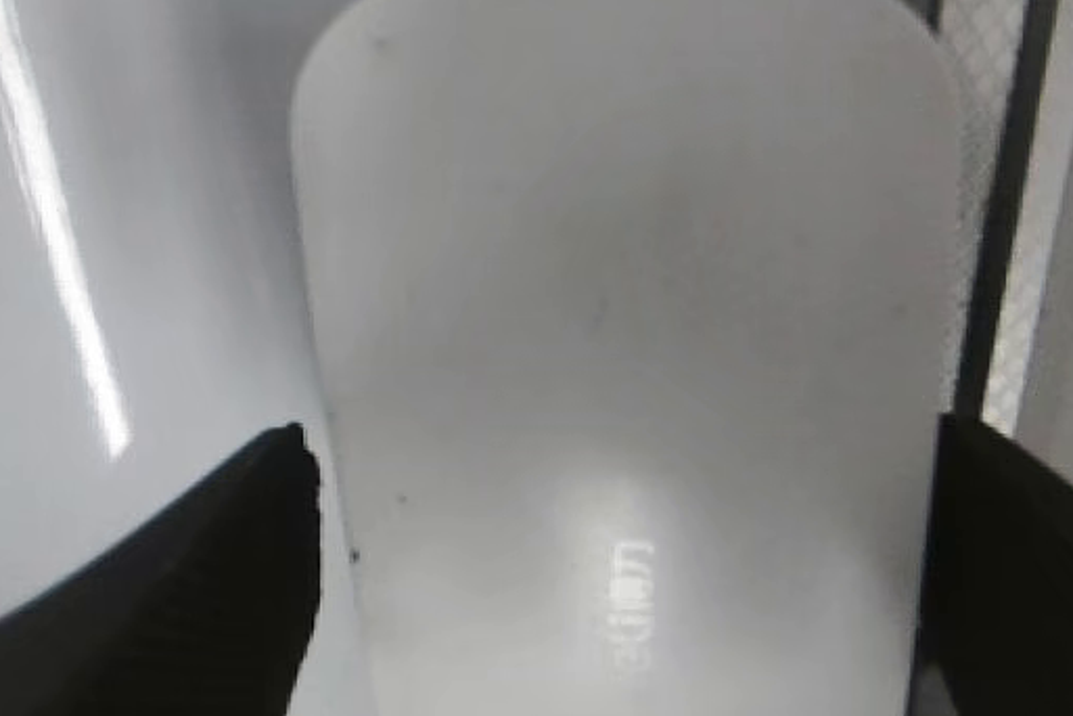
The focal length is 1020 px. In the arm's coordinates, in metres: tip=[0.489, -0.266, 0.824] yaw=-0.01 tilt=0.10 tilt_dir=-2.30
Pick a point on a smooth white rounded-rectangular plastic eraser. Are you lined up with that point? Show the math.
Smooth white rounded-rectangular plastic eraser: pixel (622, 377)
Where the gripper would land: (616, 489)
Gap right in the picture ≈ 0.001 m
Gap up in the picture ≈ 0.021 m
Picture right, in the arm's axes = (cos(yaw), sin(yaw)) = (cos(-0.01), sin(-0.01)) = (1.000, -0.010)
Picture up, in the arm's axes = (-sin(yaw), cos(yaw)) = (0.010, 1.000)
Move = gap right * picture right + gap up * picture up = 0.001 * (1.000, -0.010) + 0.021 * (0.010, 1.000) = (0.001, 0.021) m
Goal = tip + move = (0.489, -0.266) + (0.001, 0.021) = (0.490, -0.245) m
Length of the move = sqrt(0.001^2 + 0.021^2) = 0.021 m
Lined up (within 0.02 m)? 0.021 >= 0.02, so no
